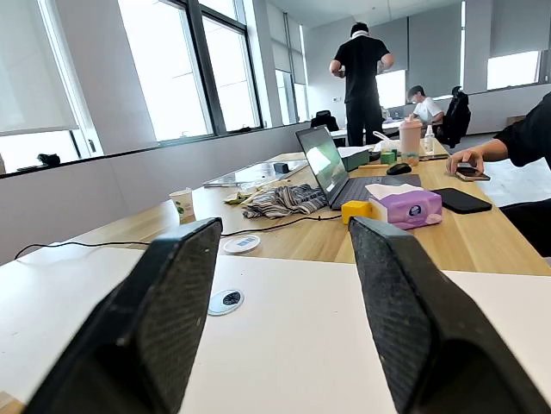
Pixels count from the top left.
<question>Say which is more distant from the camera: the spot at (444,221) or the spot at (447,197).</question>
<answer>spot at (447,197)</answer>
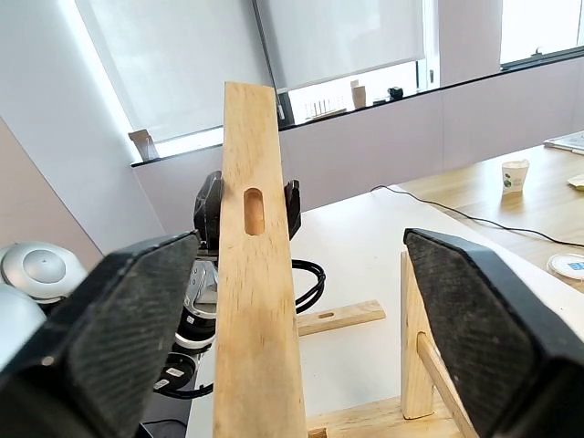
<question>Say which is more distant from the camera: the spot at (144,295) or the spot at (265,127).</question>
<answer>spot at (265,127)</answer>
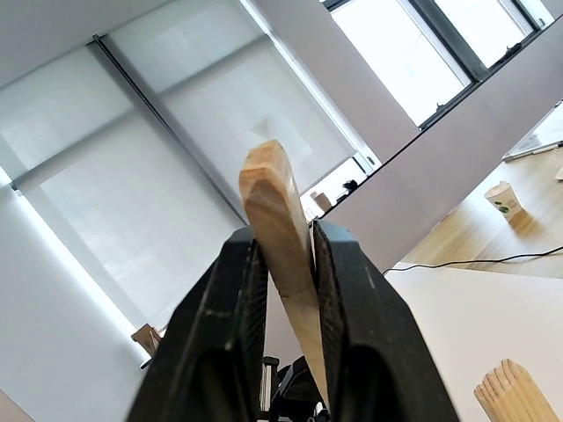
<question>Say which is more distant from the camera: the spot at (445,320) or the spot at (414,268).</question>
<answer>spot at (414,268)</answer>
